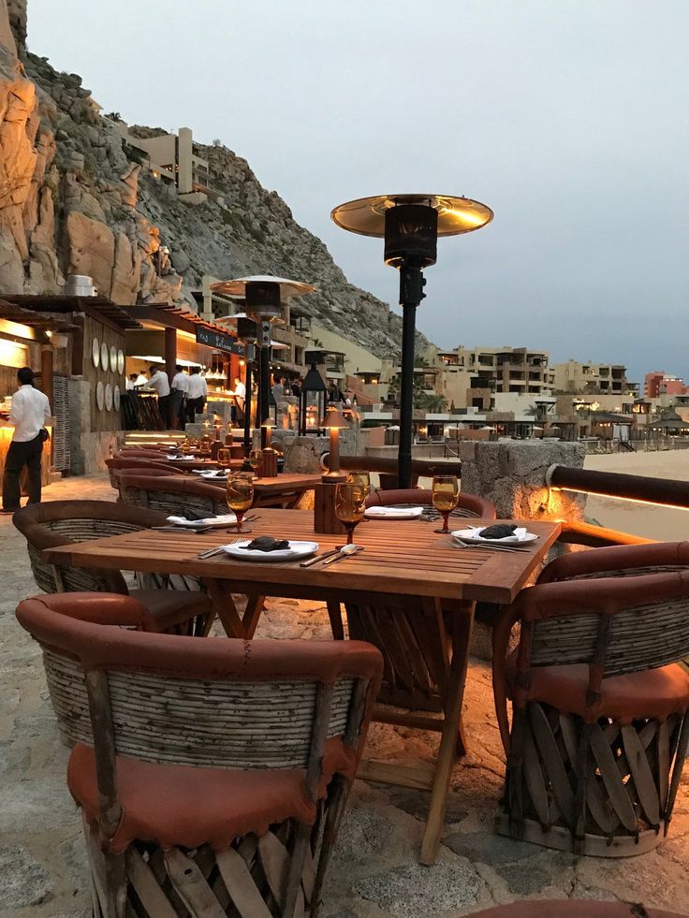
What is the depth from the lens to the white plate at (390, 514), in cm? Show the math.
Edge pixels: (364, 513), (422, 513)
Actual size across the view ≈ 23.6 cm
Size in pixels = 422 − 364 = 58 px
Focal length ≈ 750 px
Depth = focal length × actual size / size in pixels = 750 × 23.6 / 58 = 305.2 cm
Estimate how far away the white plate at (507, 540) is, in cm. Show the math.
Edge pixels: (450, 536), (538, 536)
Actual size across the view ≈ 29.2 cm
Size in pixels = 538 − 450 = 88 px
Depth = focal length × actual size / size in pixels = 750 × 29.2 / 88 = 248.9 cm
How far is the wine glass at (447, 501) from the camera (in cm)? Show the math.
Edge pixels: (445, 475), (447, 533)
Actual size across the view ≈ 20.8 cm
Size in pixels = √((447 − 445)² + (533 − 475)²) = 58 px
Depth = focal length × actual size / size in pixels = 750 × 20.8 / 58 = 269.0 cm
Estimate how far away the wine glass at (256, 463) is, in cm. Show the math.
Edge pixels: (256, 449), (256, 477)
Actual size across the view ≈ 18.6 cm
Size in pixels = 477 − 449 = 28 px
Depth = focal length × actual size / size in pixels = 750 × 18.6 / 28 = 498.2 cm
